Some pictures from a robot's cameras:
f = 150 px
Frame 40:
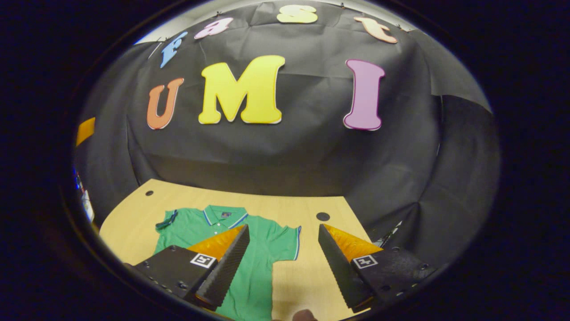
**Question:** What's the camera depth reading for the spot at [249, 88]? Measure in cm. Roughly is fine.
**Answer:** 44 cm.

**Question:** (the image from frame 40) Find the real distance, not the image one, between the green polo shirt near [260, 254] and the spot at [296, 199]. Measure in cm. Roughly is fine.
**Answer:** 33 cm.

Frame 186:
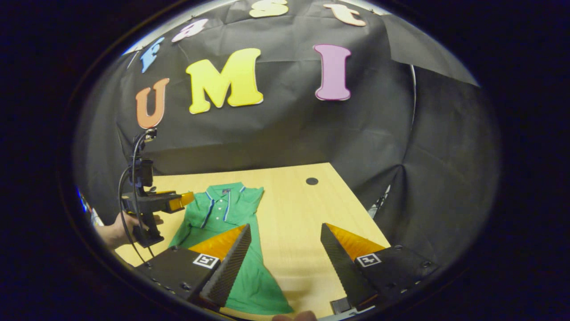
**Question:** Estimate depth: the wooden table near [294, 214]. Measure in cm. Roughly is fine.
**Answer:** 45 cm.

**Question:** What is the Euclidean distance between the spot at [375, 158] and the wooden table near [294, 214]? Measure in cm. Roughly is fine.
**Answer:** 53 cm.

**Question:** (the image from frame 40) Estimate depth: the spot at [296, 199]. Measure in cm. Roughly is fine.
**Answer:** 61 cm.

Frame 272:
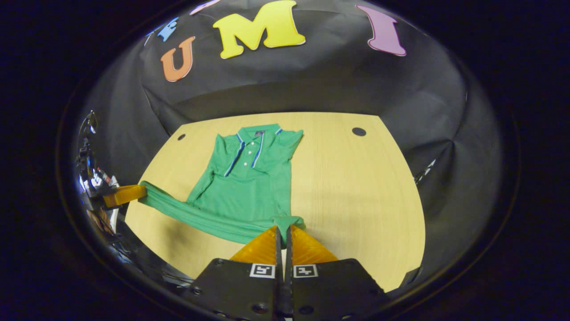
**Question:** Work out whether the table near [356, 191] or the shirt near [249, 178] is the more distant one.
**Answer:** The shirt.

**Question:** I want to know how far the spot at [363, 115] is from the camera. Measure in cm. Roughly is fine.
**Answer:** 55 cm.

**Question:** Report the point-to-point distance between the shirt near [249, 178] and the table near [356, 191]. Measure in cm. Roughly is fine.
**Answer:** 28 cm.

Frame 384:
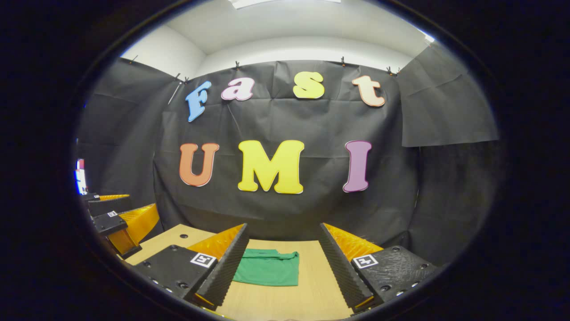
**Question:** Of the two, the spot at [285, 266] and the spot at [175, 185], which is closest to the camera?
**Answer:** The spot at [285, 266].

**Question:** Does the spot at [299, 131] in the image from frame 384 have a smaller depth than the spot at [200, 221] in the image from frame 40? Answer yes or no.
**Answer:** No.

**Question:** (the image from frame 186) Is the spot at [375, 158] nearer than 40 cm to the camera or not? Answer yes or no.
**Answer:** No.

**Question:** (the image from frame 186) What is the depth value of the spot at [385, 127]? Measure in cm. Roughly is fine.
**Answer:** 57 cm.

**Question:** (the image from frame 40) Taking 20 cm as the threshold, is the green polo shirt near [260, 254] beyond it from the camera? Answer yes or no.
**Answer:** Yes.

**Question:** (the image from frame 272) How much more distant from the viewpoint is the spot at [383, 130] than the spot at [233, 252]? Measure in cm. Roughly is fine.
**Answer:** 22 cm.

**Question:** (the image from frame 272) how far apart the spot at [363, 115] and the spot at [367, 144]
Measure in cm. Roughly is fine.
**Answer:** 23 cm.

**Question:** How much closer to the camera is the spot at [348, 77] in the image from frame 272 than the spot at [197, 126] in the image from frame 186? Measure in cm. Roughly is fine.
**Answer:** 13 cm.

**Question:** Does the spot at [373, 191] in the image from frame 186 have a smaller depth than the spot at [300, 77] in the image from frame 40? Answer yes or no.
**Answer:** No.

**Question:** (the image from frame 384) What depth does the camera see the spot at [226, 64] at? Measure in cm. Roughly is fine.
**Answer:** 99 cm.

